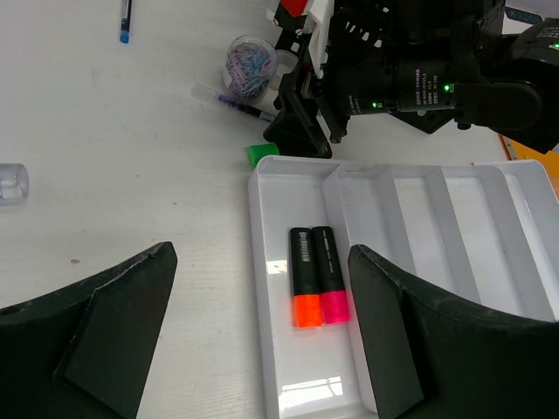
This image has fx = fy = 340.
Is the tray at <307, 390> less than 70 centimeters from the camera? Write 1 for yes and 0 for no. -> 1
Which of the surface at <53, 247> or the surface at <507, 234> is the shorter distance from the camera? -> Checking the surface at <53, 247> against the surface at <507, 234>, the one with less depth is the surface at <53, 247>.
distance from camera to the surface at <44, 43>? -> The surface at <44, 43> appears at a camera distance of 36.7 centimeters.
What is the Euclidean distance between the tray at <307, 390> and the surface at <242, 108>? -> The distance from the tray at <307, 390> to the surface at <242, 108> is 32.0 centimeters.
